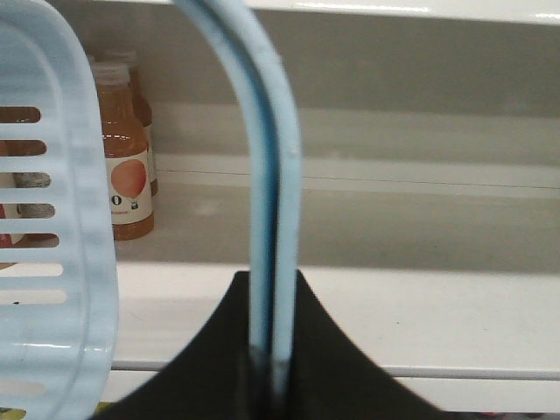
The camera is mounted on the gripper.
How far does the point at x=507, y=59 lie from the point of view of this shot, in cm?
approx. 57.5 centimetres
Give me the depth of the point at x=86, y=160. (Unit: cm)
approx. 21.6 centimetres
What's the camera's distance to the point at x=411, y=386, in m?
approx. 0.359 metres
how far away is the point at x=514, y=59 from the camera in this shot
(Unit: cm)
approx. 57.5 centimetres
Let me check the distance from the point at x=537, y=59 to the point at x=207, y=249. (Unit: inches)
approx. 19.4 inches
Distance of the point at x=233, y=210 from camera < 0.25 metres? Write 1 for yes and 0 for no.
0
